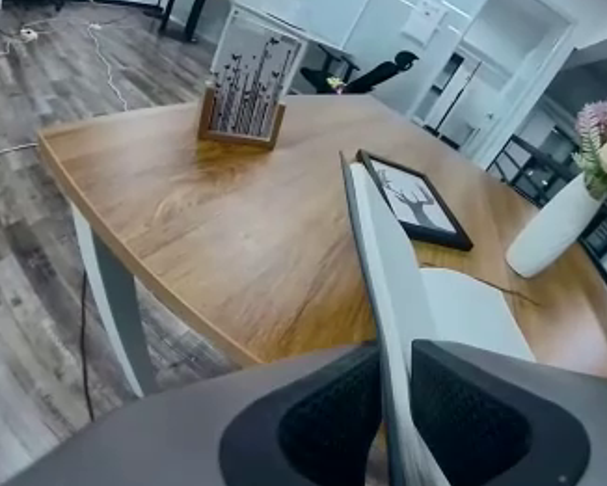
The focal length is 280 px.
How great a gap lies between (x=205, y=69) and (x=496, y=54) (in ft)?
11.601

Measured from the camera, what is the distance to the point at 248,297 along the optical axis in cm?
21.1

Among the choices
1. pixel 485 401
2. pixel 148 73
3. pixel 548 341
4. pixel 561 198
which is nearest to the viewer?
pixel 485 401

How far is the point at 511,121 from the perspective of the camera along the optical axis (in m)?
2.331

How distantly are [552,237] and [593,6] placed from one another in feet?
11.437

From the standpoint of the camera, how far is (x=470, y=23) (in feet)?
6.726

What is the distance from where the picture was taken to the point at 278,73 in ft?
1.080

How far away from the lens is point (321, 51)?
2.404 meters

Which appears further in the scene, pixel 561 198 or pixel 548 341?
pixel 561 198

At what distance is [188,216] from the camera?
0.802 feet

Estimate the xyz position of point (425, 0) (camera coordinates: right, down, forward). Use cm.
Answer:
(113.5, -259.7, 214.9)

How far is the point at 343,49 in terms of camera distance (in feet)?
9.161

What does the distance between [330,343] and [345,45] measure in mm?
3480

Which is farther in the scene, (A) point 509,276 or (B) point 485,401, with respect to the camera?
(A) point 509,276

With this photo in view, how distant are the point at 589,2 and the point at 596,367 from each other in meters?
3.628

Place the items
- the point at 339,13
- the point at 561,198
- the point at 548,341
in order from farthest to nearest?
1. the point at 339,13
2. the point at 561,198
3. the point at 548,341

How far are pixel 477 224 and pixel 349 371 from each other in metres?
0.482

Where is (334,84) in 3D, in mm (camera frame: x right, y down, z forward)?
(219, -1436, 2330)

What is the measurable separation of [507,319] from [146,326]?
0.965 m

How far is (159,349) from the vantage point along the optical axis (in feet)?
2.783

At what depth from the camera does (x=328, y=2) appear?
2614 mm

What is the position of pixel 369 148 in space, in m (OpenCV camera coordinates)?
(0.125, -0.188, 0.524)

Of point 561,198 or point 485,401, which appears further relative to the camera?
point 561,198
